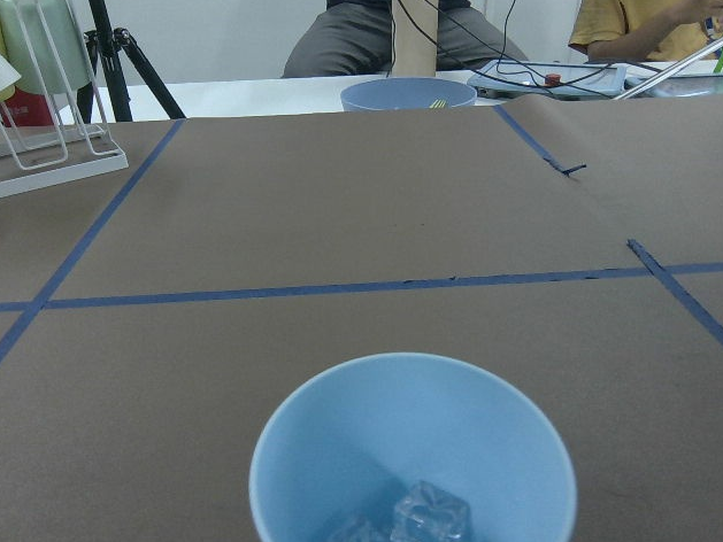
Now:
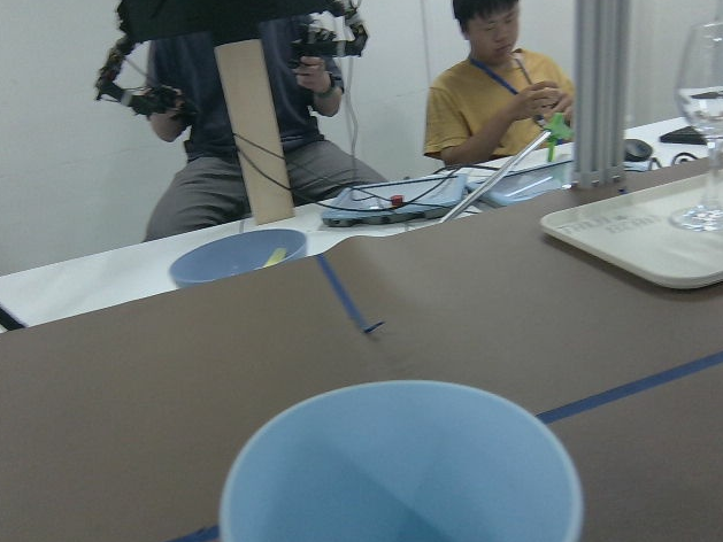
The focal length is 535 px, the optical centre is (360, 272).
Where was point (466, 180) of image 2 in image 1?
[624, 75]
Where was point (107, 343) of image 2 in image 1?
[306, 141]
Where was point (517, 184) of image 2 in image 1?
[684, 88]
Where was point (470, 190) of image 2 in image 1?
[630, 84]
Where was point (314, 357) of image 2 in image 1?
[515, 183]
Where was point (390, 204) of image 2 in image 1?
[544, 83]
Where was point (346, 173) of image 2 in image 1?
[490, 47]
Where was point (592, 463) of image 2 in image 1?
out of view
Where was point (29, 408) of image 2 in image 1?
[253, 175]
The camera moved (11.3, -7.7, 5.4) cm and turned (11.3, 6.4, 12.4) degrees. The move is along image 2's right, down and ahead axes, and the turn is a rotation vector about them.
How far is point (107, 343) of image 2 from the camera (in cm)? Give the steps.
Match in image 1: (306, 141)
Lens distortion: small
Corrected for the turn = (306, 141) rotated by (-11.3, -6.4, -12.4) degrees = (232, 268)
Shift in x = 232 - 107 = 125 px
Pixels from centre = 232 - 360 = -128 px
Depth = (focal length * move right - pixels from centre * move ahead) / shift = (535 * 11.3 - (-128) * 5.4) / 125 = (6045.5 - (-691.2)) / 125 = 6736.7 / 125 = 53.9 cm
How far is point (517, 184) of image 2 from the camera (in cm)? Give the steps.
Match in image 1: (684, 88)
Lens distortion: small
Corrected for the turn = (684, 88) rotated by (-11.3, -6.4, -12.4) degrees = (562, 154)
Shift in x = 562 - 517 = 45 px
Pixels from centre = 562 - 360 = 202 px
Depth = (focal length * move right - pixels from centre * move ahead) / shift = (535 * 11.3 - 202 * 5.4) / 45 = (6045.5 - 1090.8) / 45 = 4954.7 / 45 = 110.1 cm
